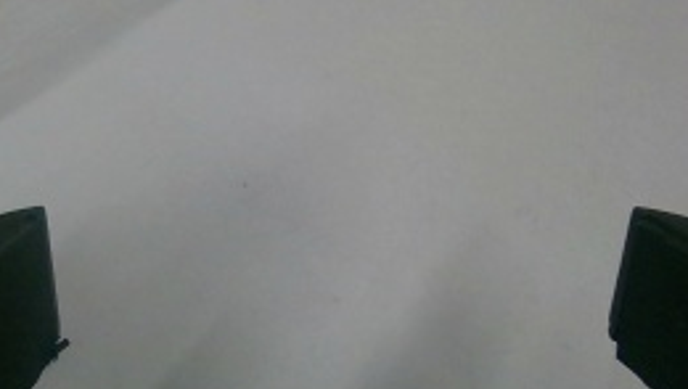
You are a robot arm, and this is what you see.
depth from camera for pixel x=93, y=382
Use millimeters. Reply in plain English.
Pixel x=93, y=382 sits 118 mm from the camera.
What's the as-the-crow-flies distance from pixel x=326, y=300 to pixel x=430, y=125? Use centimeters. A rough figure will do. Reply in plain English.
The Euclidean distance from pixel x=326, y=300 to pixel x=430, y=125 measures 7 cm.
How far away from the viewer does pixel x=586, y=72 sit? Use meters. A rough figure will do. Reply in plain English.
Pixel x=586, y=72 has a depth from the camera of 0.21 m.
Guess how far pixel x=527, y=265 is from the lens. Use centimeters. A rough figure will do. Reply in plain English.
Pixel x=527, y=265 is at a depth of 16 cm.
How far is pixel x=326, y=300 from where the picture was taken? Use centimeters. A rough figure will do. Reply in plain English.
In this image, the depth of pixel x=326, y=300 is roughly 14 cm.
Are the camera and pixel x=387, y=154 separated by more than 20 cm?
no
